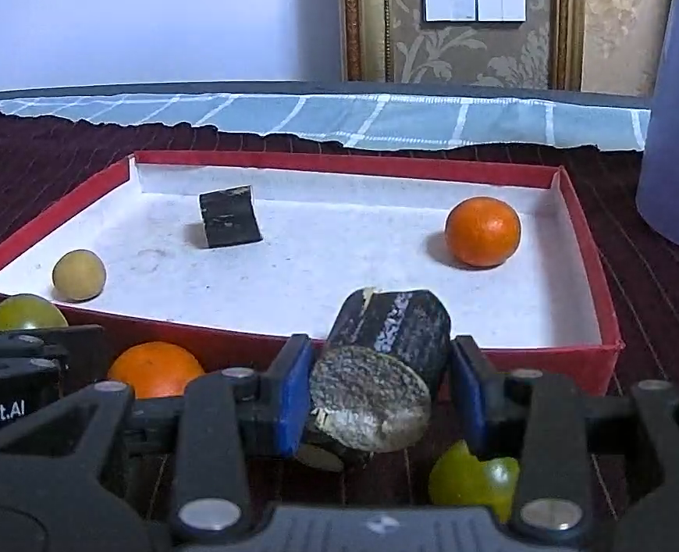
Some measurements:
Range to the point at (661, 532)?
5.1 cm

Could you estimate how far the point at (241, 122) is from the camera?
58.5 cm

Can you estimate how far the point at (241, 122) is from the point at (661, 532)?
58.1 cm

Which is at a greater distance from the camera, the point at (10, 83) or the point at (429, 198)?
The point at (10, 83)

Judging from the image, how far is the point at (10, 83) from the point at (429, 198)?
101.0 cm

